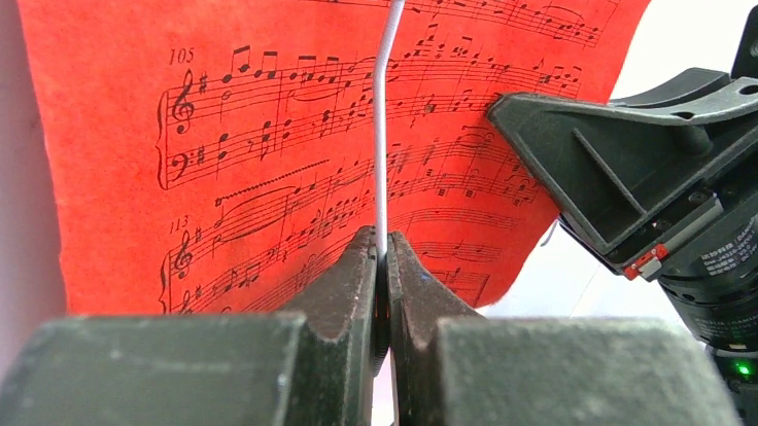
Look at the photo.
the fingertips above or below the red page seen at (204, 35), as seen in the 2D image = below
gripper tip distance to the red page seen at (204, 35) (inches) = 3.3
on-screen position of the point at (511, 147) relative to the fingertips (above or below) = above
